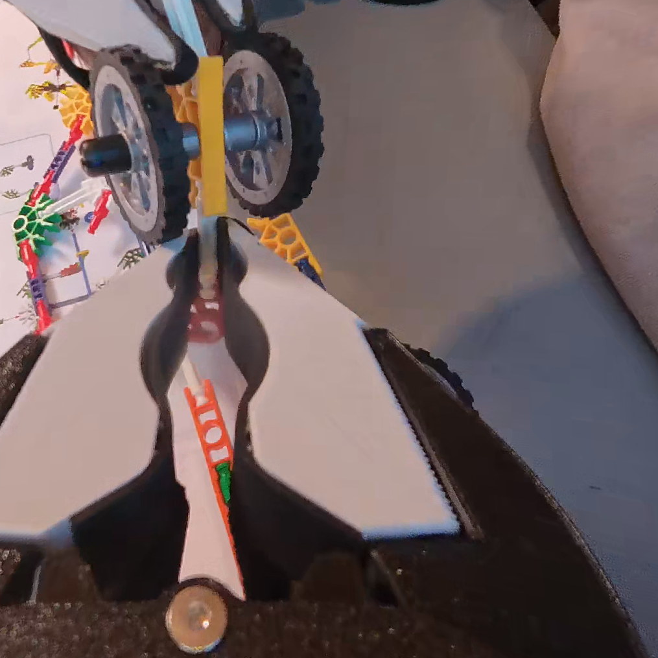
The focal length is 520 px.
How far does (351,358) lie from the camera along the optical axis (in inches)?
3.74

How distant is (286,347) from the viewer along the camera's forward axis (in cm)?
9.4

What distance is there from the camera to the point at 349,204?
24.1 centimetres

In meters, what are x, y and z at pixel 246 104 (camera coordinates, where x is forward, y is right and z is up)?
(0.120, -0.020, 0.054)

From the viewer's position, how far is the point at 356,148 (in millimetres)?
254

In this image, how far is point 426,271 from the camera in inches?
9.07

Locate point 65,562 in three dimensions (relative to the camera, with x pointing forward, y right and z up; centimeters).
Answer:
(5.8, -3.1, -2.7)

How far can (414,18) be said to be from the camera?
11.47 inches

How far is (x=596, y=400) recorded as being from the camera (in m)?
0.215

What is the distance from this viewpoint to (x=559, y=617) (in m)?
0.066

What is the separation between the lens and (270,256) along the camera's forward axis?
122 millimetres

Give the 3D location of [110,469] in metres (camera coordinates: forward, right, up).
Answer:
(0.068, -0.030, -0.019)
